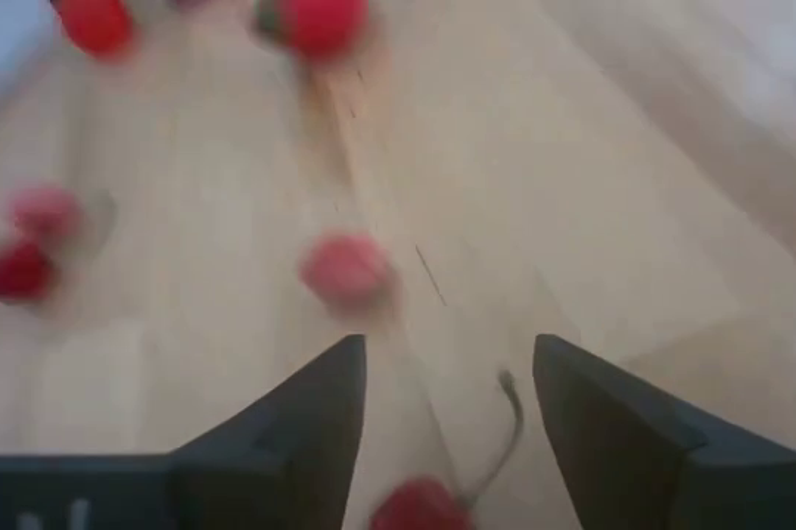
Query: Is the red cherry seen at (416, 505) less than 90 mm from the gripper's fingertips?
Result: Yes
